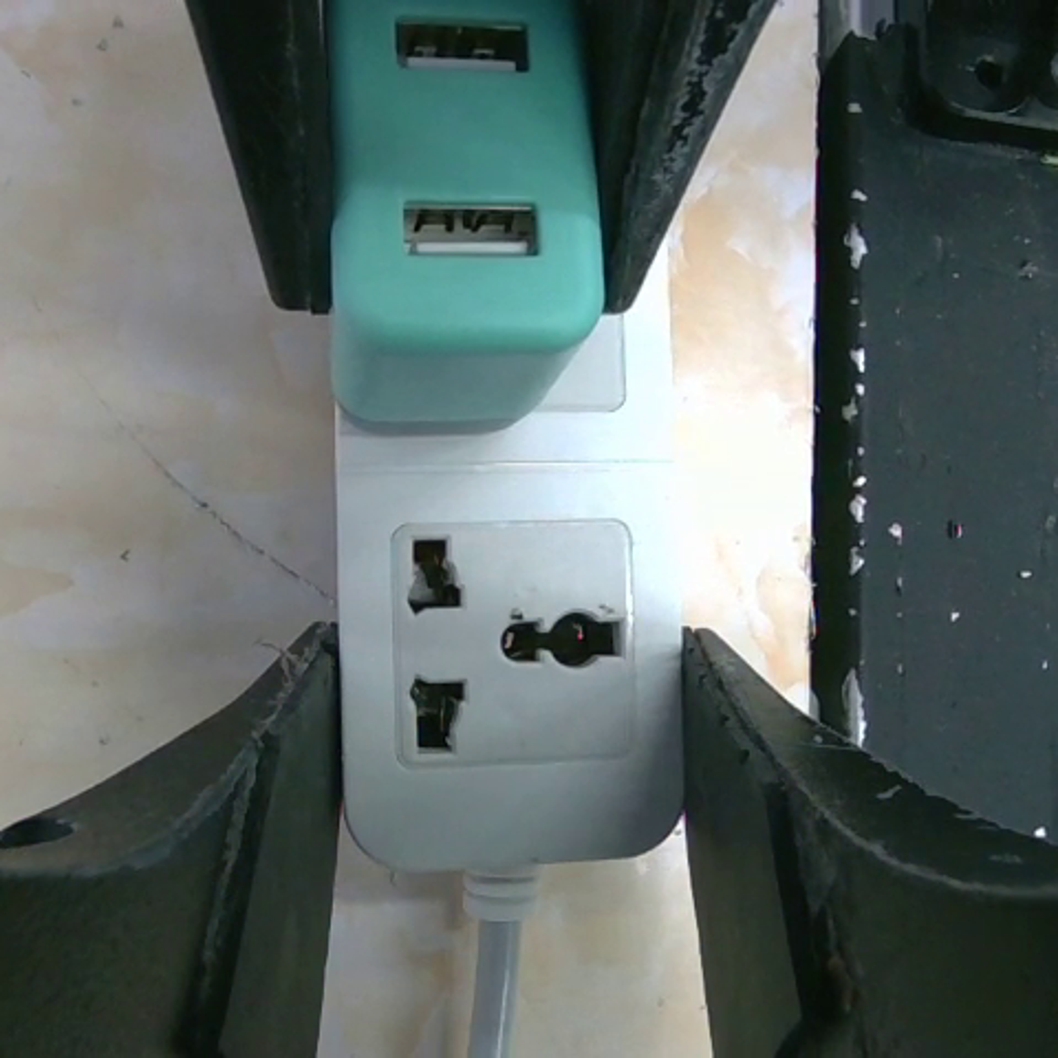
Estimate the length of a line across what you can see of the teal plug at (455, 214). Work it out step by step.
True span ≈ 2.4 cm
Edge pixels: (335, 215), (597, 213)
Span in the image = √((597 − 335)² + (215 − 213)²) = 262 px
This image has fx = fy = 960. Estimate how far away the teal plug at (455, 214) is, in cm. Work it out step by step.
Depth = focal length × true span / span in the image = 960 × 2.4 / 262 = 8.8 cm
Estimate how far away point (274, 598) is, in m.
0.162
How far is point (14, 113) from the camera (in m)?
0.171
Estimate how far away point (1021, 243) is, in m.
0.195
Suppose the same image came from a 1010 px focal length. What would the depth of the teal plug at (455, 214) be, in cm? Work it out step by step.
Depth = focal length × true span / span in the image = 1010 × 2.4 / 262 = 9.3 cm
